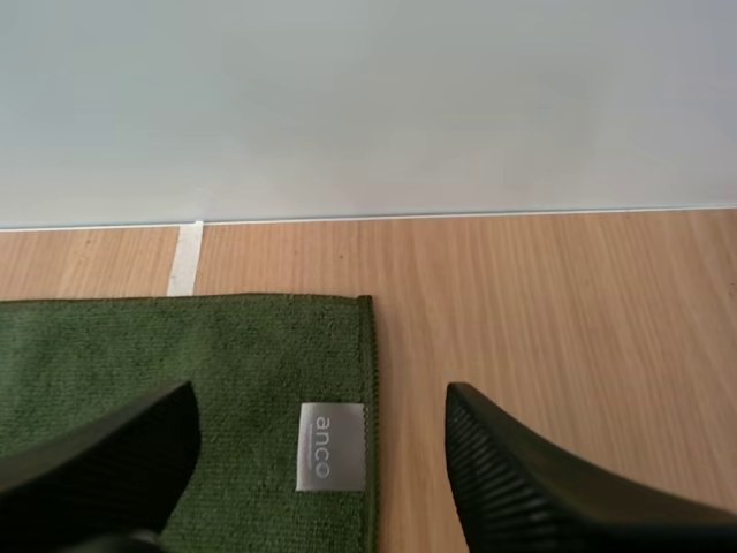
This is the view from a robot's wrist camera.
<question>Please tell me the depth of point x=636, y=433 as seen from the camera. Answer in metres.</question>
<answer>About 0.167 m</answer>
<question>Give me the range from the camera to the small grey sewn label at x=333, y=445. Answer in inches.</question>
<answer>About 6.7 in</answer>
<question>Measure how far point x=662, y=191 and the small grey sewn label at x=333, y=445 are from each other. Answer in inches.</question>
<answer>About 6.8 in</answer>
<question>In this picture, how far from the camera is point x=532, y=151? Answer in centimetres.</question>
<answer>About 16.5 cm</answer>
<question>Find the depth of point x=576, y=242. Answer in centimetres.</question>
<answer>About 19.7 cm</answer>
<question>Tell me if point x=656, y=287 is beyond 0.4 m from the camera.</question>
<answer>No</answer>
